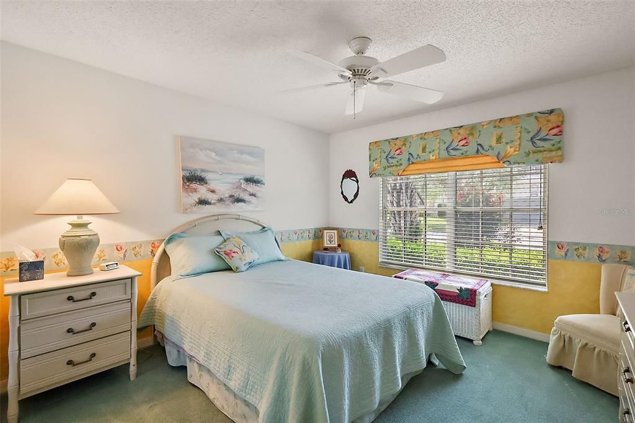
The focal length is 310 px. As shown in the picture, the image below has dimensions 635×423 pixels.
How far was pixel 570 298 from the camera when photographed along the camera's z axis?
9.39ft

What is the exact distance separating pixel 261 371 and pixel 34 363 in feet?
4.91

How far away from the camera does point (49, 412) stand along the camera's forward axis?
1.97 metres

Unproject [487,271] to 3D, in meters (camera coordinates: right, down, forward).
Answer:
(1.88, 0.67, 3.40)

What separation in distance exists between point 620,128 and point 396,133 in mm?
2135

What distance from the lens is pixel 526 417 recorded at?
6.36ft

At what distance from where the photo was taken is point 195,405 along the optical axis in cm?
205

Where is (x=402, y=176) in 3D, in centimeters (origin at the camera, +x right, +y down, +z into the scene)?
(113, -47, 408)

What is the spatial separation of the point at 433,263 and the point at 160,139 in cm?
338

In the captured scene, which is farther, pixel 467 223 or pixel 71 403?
pixel 467 223

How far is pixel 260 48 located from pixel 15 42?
1.75 metres

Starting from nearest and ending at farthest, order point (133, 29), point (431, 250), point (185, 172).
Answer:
1. point (133, 29)
2. point (185, 172)
3. point (431, 250)

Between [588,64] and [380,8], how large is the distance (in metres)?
1.95

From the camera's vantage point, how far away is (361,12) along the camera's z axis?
5.95 feet

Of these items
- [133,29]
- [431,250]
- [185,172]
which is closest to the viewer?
[133,29]

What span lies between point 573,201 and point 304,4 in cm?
289

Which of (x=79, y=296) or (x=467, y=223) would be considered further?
(x=467, y=223)

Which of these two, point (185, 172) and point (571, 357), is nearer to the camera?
point (571, 357)

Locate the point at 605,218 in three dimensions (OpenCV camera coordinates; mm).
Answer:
(2516, 62, 2684)

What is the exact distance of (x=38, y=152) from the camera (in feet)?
7.68

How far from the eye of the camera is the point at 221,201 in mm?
3461

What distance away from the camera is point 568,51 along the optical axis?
2273 millimetres

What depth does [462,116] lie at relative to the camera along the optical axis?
347 centimetres
